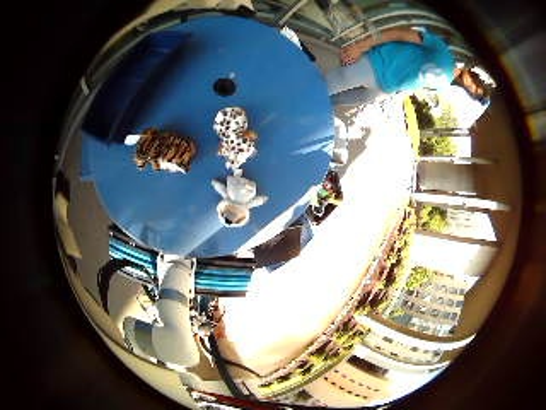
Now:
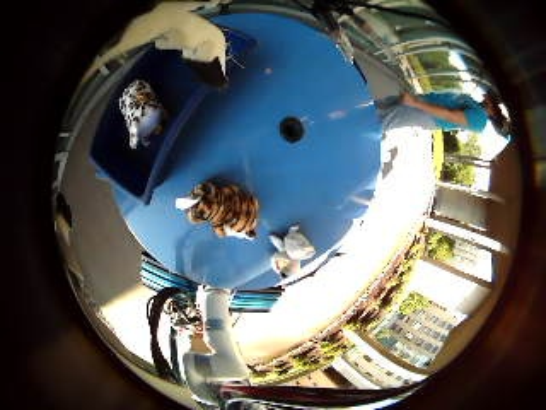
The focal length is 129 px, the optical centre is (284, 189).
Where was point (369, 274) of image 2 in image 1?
[366, 254]
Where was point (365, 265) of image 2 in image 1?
[360, 246]
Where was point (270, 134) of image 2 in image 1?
[204, 91]
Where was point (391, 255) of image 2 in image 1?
[384, 231]
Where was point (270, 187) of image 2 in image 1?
[207, 133]
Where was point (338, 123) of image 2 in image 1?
[273, 80]
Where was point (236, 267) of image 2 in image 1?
[183, 222]
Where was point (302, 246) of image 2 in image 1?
[245, 185]
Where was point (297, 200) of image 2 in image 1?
hidden
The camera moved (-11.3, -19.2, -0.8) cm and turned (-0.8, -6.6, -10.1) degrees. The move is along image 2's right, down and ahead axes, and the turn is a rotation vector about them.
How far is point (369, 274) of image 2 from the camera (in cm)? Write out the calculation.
In image 1: (366, 254)
Lens distortion: too large to triangulate
Estimated depth ≈ 289.2 cm
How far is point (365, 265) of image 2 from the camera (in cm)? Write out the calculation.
In image 1: (360, 246)
Lens distortion: too large to triangulate
Estimated depth ≈ 268.8 cm
